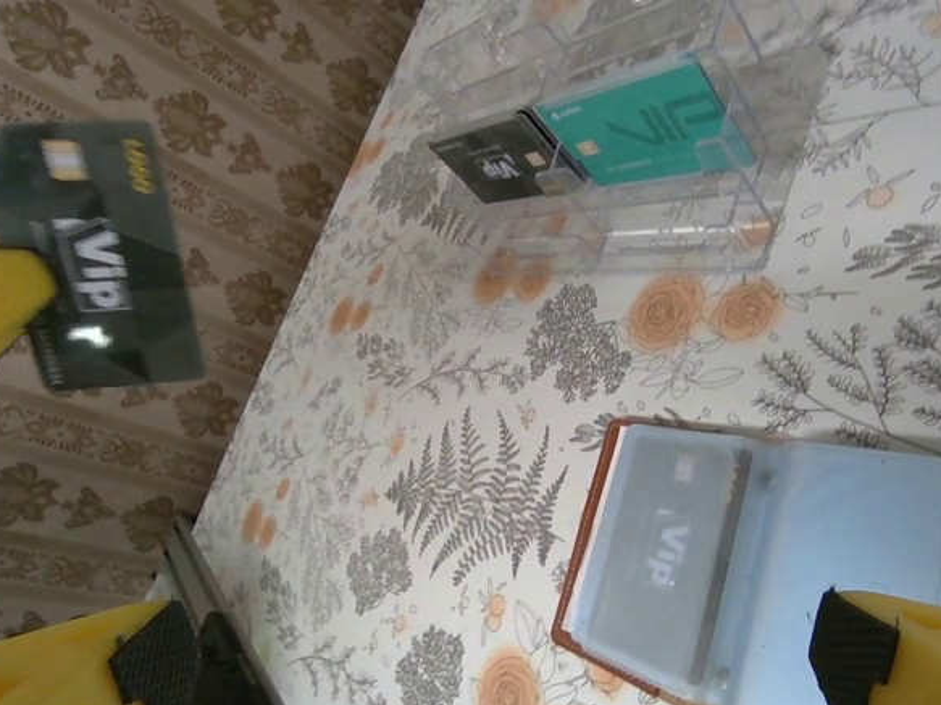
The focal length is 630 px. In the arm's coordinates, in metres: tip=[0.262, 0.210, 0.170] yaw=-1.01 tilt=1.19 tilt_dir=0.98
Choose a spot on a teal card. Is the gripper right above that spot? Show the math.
Teal card: pixel (643, 129)
Spot straight below the gripper: (883, 699)
Offset right in the picture ≈ -0.005 m
Offset up in the picture ≈ 0.219 m
Picture right, in the arm's axes = (cos(yaw), sin(yaw)) = (cos(-1.01), sin(-1.01)) = (0.532, -0.847)
Picture up, in the arm's axes = (-sin(yaw), cos(yaw)) = (0.847, 0.532)
Move = offset right · picture right + offset up · picture up = -0.005 · (0.532, -0.847) + 0.219 · (0.847, 0.532) = (0.183, 0.121) m
Goal = tip + move = (0.262, 0.210) + (0.183, 0.121) = (0.445, 0.331) m
Length of the move = √(0.183² + 0.121²) = 0.219 m
Lined up (within 0.02 m)? 0.219 ≥ 0.02, so no
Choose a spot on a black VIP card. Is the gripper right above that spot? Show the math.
Black VIP card: pixel (76, 194)
Spot straight below the gripper: (883, 699)
Offset right in the picture ≈ -0.113 m
Offset up in the picture ≈ 0.136 m
Picture right, in the arm's axes = (cos(yaw), sin(yaw)) = (cos(-1.01), sin(-1.01)) = (0.532, -0.847)
Picture up, in the arm's axes = (-sin(yaw), cos(yaw)) = (0.847, 0.532)
Move = offset right · picture right + offset up · picture up = -0.113 · (0.532, -0.847) + 0.136 · (0.847, 0.532) = (0.055, 0.168) m
Goal = tip + move = (0.262, 0.210) + (0.055, 0.168) = (0.317, 0.378) m
Length of the move = √(0.055² + 0.168²) = 0.177 m
Lined up (within 0.02 m)? 0.177 ≥ 0.02, so no
